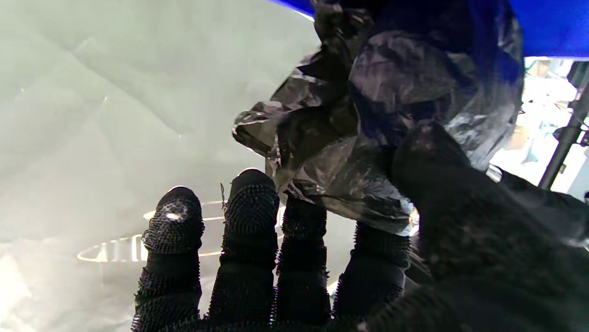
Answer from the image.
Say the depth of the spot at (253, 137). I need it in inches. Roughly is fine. 5 inches
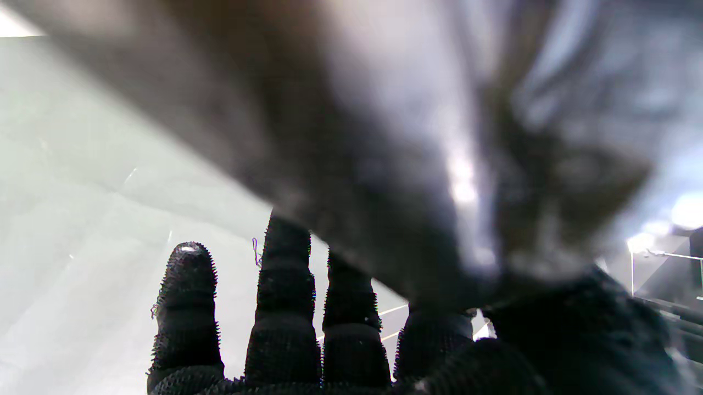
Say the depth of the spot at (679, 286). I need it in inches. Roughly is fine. 122 inches
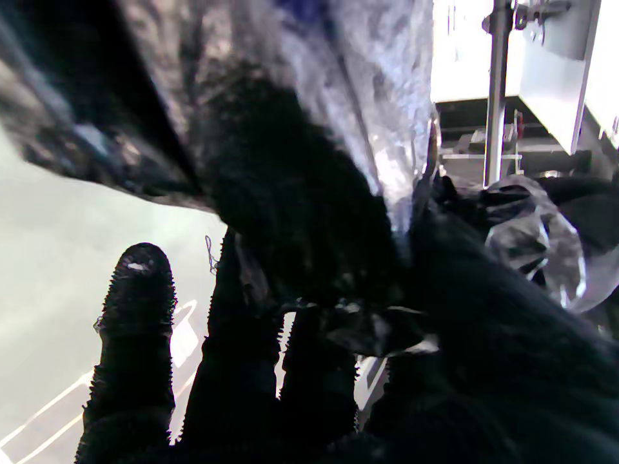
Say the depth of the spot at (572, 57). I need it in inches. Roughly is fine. 25 inches
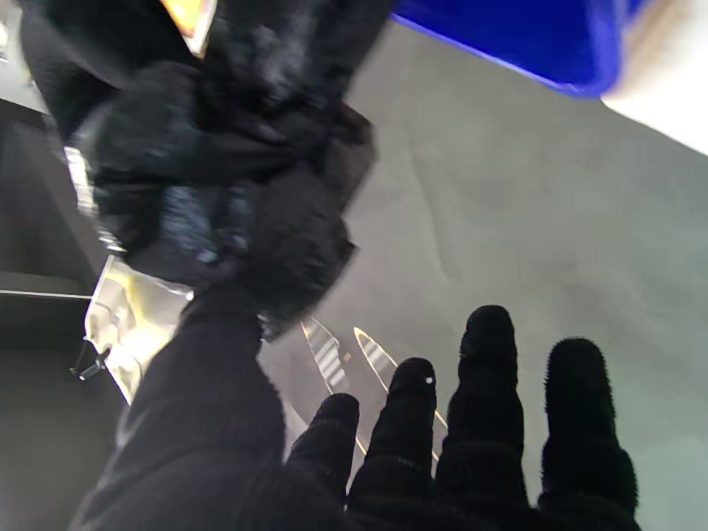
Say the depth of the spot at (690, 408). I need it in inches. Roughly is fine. 15 inches
